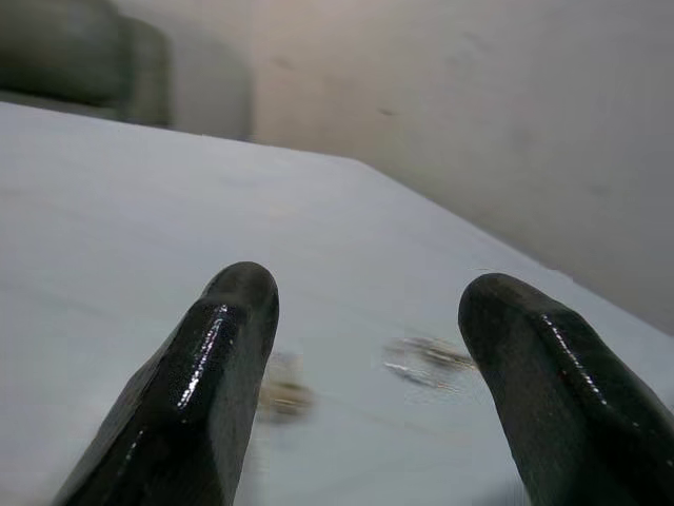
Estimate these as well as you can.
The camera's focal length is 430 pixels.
I'd like to know which is nearer the camera: pixel (300, 162) or the key at pixel (427, 358).
The key at pixel (427, 358).

For this image, determine the depth of pixel (332, 461). I need it in metres.
0.221 m.

Between pixel (494, 328) and pixel (476, 23), what's closest to the camera?
Pixel (494, 328).

